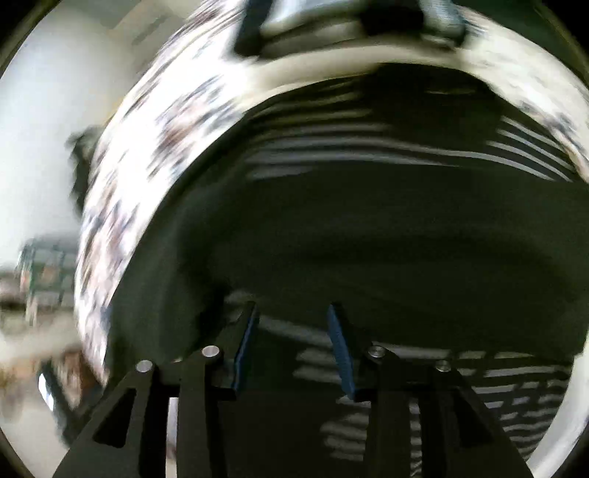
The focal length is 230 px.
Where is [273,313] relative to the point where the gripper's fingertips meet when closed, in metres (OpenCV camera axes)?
(-0.020, 0.026, 0.066)

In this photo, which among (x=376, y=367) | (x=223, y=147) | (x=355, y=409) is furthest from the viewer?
(x=223, y=147)

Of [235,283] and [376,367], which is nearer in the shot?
[376,367]

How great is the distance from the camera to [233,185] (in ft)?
0.707

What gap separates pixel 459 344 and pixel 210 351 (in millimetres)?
185

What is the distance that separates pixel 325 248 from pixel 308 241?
1.6cm

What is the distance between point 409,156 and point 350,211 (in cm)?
7.6

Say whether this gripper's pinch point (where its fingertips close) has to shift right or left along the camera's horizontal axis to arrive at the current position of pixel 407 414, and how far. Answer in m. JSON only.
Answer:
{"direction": "right", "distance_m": 0.031}

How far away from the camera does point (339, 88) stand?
0.646 ft

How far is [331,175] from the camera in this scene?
19.5 cm

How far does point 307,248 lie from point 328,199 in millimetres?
45

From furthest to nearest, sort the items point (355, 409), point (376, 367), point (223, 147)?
1. point (223, 147)
2. point (355, 409)
3. point (376, 367)

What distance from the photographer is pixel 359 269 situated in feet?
0.585

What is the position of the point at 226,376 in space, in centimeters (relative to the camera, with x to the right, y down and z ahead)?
(-2.4, 4.6, 6.7)

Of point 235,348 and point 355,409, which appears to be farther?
point 355,409

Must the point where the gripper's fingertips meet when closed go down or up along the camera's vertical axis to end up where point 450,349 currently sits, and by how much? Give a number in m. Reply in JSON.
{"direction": "down", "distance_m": 0.051}

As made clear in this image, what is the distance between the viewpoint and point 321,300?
0.604 ft

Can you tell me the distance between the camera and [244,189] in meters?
0.214

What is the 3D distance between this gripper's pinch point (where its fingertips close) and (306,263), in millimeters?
66

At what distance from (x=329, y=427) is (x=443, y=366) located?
157 millimetres

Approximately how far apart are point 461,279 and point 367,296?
0.270 feet

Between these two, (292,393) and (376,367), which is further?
(292,393)

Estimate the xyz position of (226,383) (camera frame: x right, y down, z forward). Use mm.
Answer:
(-23, 47, 64)

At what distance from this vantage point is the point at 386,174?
0.591 ft

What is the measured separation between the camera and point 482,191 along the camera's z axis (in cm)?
14.8

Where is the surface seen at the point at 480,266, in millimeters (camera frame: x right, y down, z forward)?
(152, 19, 143)

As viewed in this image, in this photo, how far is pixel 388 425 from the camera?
4.3cm
